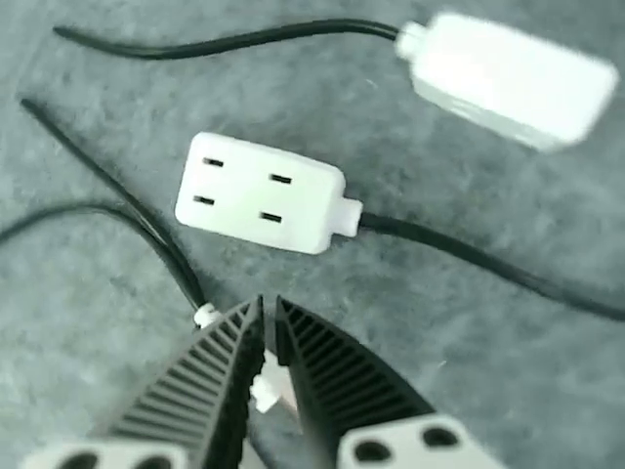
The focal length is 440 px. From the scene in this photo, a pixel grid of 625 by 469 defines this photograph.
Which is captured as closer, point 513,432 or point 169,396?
point 169,396

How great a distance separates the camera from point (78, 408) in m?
0.170

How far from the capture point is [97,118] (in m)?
0.169

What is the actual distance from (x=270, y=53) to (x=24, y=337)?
0.145m

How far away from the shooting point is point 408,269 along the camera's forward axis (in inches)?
5.81

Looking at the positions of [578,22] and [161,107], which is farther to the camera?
[161,107]

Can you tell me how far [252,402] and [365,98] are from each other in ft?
0.370

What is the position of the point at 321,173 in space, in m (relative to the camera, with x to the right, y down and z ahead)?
(0.004, -0.019, 0.133)

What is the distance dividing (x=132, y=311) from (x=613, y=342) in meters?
0.164

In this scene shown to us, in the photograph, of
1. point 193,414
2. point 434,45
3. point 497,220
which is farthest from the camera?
point 497,220

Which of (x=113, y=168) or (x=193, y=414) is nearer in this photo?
(x=193, y=414)

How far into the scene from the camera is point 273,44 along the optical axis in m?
0.157

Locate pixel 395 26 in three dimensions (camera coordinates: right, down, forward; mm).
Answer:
(29, -71, 150)

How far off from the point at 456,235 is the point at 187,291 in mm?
95

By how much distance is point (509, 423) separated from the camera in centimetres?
14.2

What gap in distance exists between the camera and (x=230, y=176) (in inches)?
5.36

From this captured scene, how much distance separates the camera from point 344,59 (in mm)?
152

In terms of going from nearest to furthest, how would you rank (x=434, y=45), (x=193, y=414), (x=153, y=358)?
(x=193, y=414) → (x=434, y=45) → (x=153, y=358)

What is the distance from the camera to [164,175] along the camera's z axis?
163mm

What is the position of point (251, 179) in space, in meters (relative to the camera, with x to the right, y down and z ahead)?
(-0.018, -0.017, 0.135)

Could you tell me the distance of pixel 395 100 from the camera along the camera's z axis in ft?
0.489

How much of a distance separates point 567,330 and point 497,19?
10.3 cm

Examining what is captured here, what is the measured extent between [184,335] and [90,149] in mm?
80
